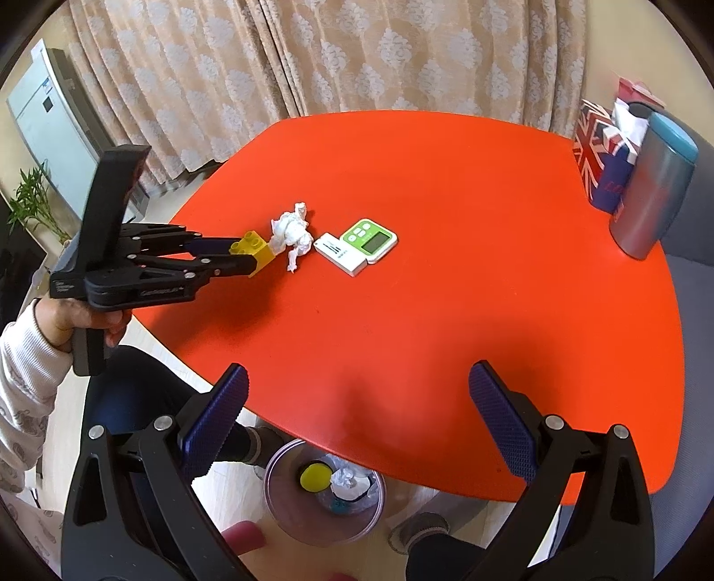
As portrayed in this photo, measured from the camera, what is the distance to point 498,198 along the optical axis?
0.875ft

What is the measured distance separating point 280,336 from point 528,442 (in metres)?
0.203

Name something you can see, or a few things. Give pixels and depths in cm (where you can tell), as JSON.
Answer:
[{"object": "curtains", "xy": [276, 58]}, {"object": "glossy worktop", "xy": [446, 290], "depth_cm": 21.9}]

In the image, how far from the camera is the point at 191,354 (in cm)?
23.4

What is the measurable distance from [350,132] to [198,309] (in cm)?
36.8

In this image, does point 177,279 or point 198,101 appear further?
point 198,101

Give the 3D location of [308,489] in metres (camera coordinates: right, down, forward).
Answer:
(-0.102, 0.415, 0.456)

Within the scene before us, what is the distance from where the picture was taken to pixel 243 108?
1.038m

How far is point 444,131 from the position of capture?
1.220ft

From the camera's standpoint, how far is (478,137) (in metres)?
0.347

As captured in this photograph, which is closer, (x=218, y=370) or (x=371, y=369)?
(x=371, y=369)

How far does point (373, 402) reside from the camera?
182 millimetres

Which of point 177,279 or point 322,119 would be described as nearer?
point 177,279

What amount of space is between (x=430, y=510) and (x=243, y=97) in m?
1.642

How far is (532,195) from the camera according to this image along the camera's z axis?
0.260 metres

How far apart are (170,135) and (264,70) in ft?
2.512

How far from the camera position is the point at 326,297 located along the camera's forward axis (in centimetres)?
23.9

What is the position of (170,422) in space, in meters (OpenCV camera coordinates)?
(-0.059, 0.042, 0.065)
